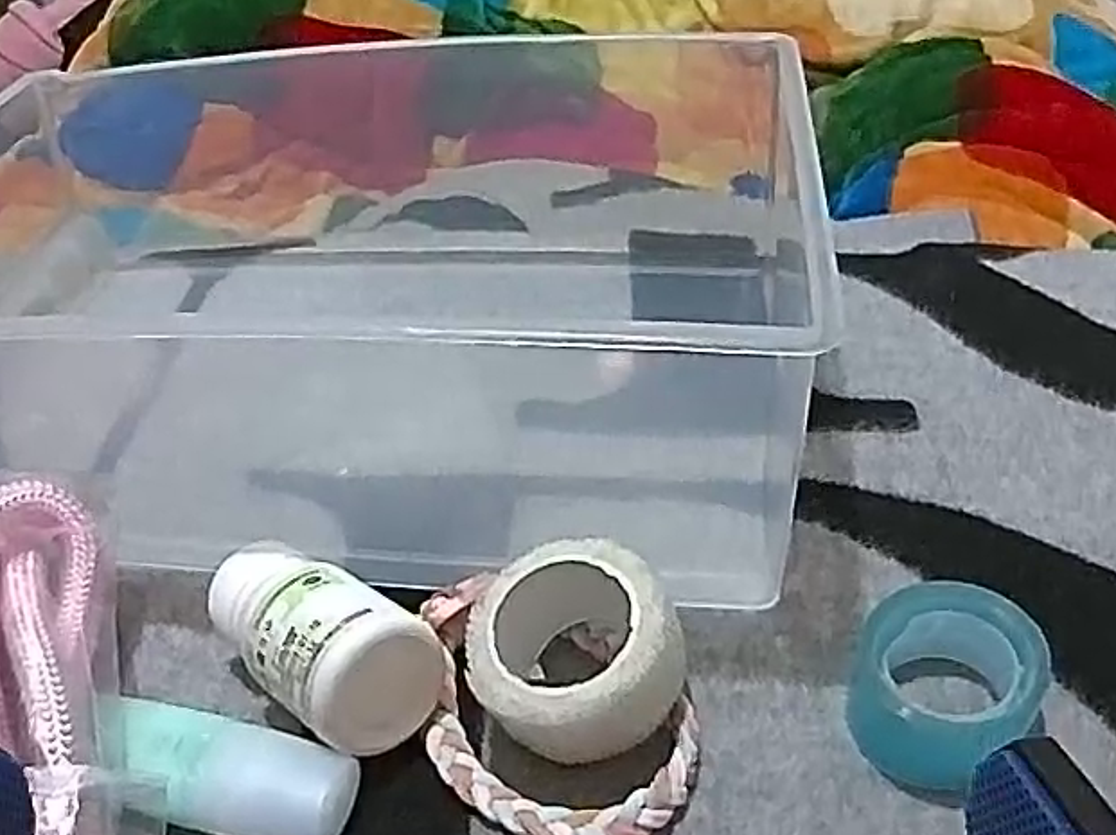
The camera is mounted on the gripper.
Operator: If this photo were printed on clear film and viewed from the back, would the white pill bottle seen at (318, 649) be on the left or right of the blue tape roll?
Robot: right
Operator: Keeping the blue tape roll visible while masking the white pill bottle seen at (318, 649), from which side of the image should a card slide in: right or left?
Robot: left
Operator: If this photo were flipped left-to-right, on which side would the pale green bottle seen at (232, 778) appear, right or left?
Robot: right
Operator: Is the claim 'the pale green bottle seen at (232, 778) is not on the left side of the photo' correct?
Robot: no
